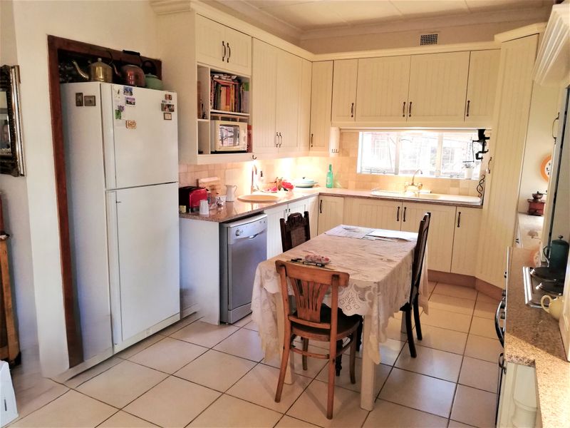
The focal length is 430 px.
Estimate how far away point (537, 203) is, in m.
3.860
